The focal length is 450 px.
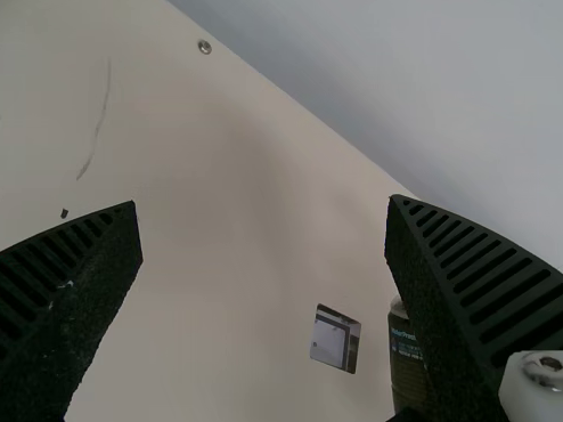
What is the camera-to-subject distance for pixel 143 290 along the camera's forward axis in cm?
31.8

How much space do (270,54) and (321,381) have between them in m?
0.330

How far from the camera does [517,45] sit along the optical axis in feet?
1.334

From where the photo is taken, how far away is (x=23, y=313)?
85 mm

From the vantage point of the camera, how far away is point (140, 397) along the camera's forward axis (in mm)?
297

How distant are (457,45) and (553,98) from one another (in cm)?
12.2

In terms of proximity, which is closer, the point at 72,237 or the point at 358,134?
the point at 72,237

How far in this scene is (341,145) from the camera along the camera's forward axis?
0.501m

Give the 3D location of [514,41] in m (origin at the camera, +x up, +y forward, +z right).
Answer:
(0.158, 0.405, 0.218)

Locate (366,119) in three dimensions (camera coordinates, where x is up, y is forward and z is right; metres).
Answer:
(0.108, 0.522, 0.101)

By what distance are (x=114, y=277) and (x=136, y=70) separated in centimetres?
28.7

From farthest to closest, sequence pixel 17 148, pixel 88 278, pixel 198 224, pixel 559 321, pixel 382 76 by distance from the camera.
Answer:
pixel 382 76, pixel 198 224, pixel 17 148, pixel 88 278, pixel 559 321

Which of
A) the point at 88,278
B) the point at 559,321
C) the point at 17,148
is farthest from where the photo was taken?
the point at 17,148

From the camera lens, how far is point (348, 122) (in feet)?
1.739

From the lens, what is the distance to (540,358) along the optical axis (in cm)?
6.5

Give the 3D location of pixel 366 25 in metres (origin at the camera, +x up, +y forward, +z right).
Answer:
(0.177, 0.422, 0.081)

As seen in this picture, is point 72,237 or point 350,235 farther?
point 350,235

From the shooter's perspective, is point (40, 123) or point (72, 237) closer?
point (72, 237)

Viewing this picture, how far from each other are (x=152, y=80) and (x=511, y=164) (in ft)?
1.404

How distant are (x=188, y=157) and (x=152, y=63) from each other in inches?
3.31

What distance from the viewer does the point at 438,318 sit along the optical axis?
9.0 cm

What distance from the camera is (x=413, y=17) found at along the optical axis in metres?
0.406
